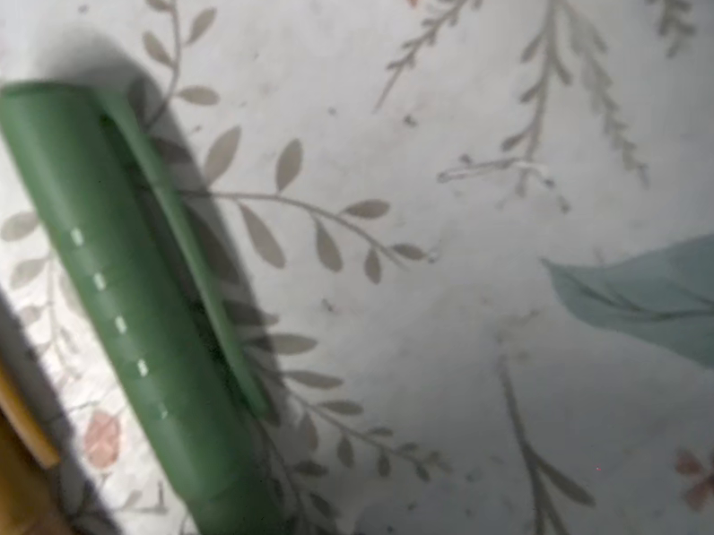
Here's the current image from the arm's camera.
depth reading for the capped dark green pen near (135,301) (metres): 0.079
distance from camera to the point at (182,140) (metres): 0.083
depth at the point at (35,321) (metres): 0.089
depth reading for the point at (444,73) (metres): 0.083
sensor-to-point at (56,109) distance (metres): 0.074
